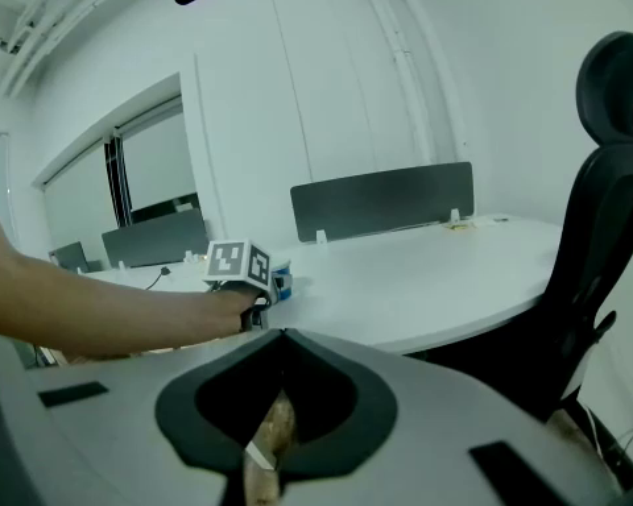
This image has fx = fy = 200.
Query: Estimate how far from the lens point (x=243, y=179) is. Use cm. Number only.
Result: 84.5
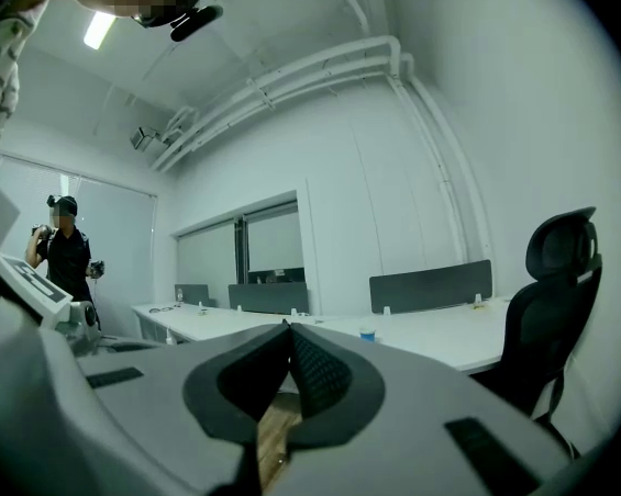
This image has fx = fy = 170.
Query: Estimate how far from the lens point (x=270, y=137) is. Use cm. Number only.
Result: 151.2
